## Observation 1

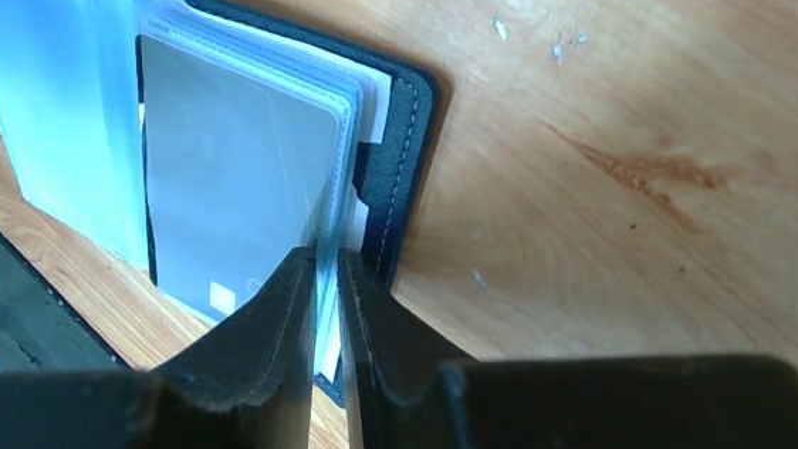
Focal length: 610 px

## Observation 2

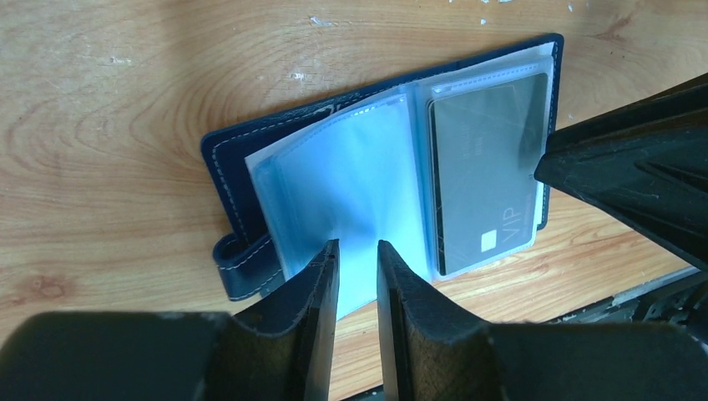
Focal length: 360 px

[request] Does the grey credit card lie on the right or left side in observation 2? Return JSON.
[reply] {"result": "right"}
